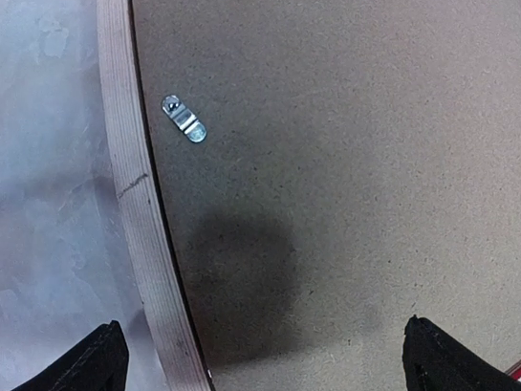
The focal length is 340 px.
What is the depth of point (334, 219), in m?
0.141
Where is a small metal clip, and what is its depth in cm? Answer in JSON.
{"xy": [174, 107], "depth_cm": 13.7}
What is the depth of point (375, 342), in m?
0.136
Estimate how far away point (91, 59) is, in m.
0.142
